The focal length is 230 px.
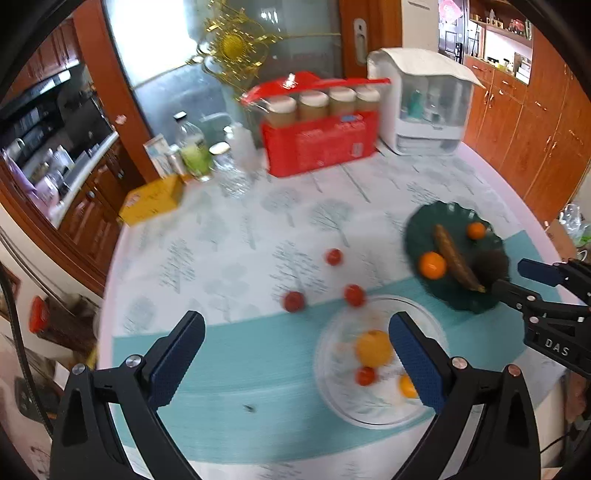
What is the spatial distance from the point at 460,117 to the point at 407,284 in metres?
0.509

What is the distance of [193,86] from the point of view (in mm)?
455

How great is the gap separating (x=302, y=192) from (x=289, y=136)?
4.99 inches

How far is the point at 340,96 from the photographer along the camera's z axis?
1.251 feet

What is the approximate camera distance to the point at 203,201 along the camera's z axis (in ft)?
1.695

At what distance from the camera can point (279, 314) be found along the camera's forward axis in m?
0.340

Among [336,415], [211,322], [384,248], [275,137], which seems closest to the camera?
[336,415]

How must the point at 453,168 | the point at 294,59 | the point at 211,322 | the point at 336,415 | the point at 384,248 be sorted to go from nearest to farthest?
the point at 336,415
the point at 211,322
the point at 384,248
the point at 294,59
the point at 453,168

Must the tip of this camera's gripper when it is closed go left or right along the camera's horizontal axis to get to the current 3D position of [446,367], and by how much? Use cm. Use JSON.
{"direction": "right", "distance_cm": 5.6}

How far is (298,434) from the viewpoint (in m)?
0.233

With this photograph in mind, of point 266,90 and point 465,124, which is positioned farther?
point 465,124

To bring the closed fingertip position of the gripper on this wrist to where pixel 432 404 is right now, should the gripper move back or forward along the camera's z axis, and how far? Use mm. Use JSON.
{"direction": "back", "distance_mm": 73}

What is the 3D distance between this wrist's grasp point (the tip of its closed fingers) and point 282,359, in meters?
0.208

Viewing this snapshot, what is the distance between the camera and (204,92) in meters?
0.479

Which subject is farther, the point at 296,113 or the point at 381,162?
the point at 381,162

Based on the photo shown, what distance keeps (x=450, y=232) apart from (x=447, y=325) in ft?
0.616

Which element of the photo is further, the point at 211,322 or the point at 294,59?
the point at 294,59

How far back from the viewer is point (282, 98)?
364mm

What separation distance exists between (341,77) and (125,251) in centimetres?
77.2

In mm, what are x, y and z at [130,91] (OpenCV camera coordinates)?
(-444, -432, 377)

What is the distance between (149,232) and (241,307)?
1.105ft

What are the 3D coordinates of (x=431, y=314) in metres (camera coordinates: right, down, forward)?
(0.217, 0.102, 0.302)

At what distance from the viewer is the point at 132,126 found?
451 mm

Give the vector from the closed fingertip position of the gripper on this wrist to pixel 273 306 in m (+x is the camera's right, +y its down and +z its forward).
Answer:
(-0.033, 0.053, 0.217)

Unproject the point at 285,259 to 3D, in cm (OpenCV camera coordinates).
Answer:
(-1.5, 1.6, 39.5)

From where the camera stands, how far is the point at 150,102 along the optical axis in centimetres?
44.0

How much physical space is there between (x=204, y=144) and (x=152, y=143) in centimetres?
17.6
